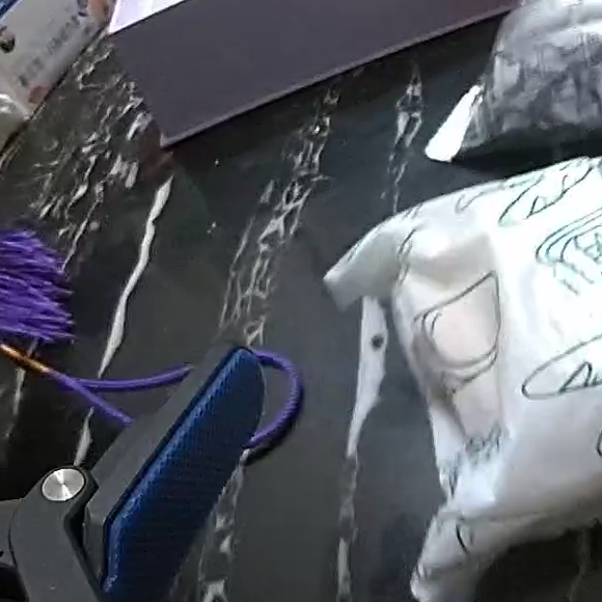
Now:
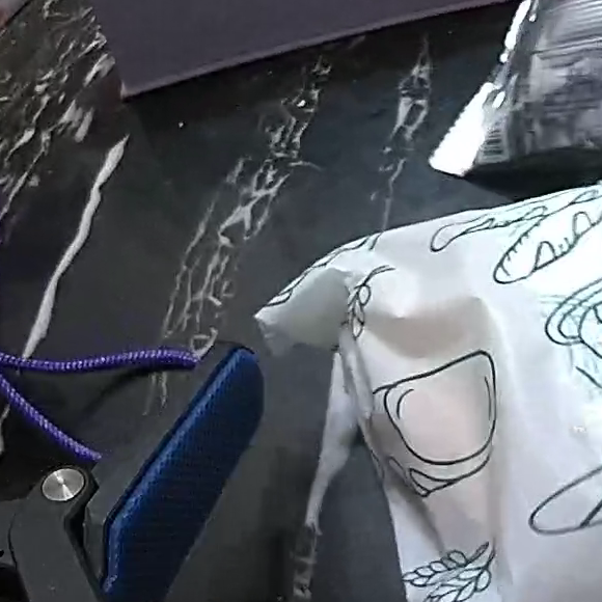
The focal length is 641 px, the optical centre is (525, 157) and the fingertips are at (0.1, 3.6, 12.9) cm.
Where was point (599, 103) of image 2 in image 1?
[547, 89]
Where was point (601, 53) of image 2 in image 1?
[544, 48]
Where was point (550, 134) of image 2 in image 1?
[512, 119]
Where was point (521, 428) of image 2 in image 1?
[516, 326]
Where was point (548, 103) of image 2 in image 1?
[508, 94]
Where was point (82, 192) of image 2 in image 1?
[137, 232]
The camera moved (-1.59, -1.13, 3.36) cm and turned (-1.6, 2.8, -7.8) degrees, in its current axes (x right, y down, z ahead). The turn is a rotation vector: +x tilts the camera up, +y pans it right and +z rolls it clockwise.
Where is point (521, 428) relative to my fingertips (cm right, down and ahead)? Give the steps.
Match in image 1: (516, 326)
Lens distortion: too large to triangulate
Depth by eye: about 7.8 cm
Right of the camera: about -0.1 cm
Down from the camera: about 3.5 cm
Offset = (right, down, depth) - fingertips = (-0.1, 3.5, 7.8) - (0.1, 3.6, 12.9) = (-0.2, -0.1, -5.1) cm
Between the fingers? maybe
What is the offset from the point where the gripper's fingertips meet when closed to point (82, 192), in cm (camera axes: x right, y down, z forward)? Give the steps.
Match in image 1: (137, 232)
Lens distortion: too large to triangulate
Depth by eye: about 17.1 cm
Right of the camera: about -14.3 cm
Down from the camera: about 1.1 cm
Offset = (right, down, depth) - fingertips = (-14.3, 1.1, 17.1) - (0.1, 3.6, 12.9) = (-14.4, -2.5, 4.2) cm
Between the fingers? no
